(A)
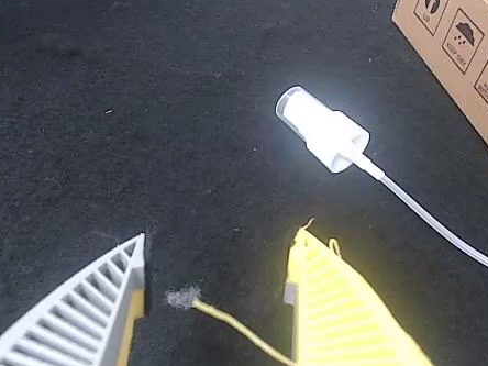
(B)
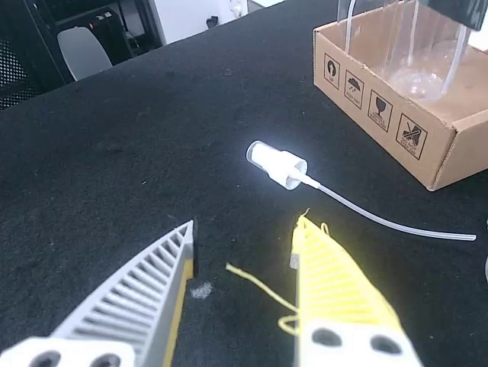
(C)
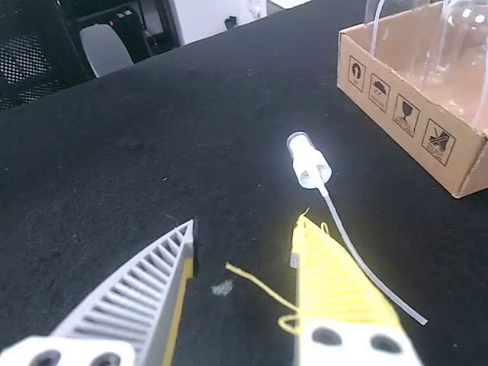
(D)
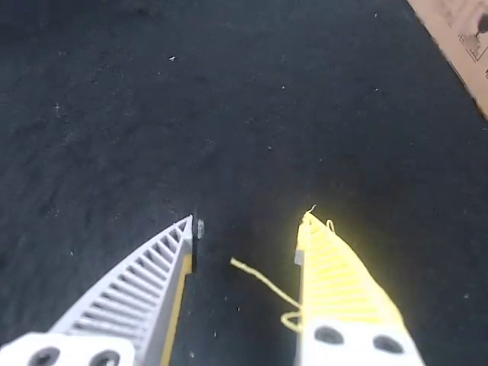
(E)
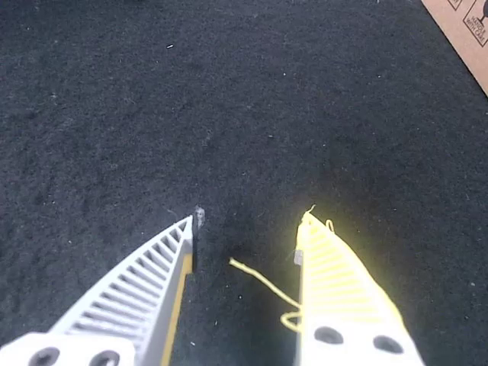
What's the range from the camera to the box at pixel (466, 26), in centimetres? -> 18.8
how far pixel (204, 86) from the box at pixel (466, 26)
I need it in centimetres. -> 14.8
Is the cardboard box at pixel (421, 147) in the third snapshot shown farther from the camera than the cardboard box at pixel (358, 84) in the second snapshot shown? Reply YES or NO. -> NO.
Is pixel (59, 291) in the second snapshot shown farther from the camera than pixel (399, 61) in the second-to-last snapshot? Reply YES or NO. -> YES.
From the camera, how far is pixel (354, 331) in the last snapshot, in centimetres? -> 7.6
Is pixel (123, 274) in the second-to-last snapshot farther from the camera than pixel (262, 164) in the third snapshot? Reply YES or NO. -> NO.
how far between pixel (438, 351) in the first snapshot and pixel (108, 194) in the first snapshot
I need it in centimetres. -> 13.6
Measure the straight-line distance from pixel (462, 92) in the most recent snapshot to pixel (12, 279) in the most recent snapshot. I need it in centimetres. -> 24.6
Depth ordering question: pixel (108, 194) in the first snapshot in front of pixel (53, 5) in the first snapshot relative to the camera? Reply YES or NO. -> YES.
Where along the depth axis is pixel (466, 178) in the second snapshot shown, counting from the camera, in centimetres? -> 26.3
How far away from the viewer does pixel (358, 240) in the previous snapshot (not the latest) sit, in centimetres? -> 16.4
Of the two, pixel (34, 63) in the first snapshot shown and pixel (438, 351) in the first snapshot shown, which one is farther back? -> pixel (34, 63) in the first snapshot shown
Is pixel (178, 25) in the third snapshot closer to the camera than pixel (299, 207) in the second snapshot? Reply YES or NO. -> NO.
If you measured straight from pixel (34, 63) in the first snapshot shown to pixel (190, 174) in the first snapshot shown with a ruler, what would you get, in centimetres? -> 11.2
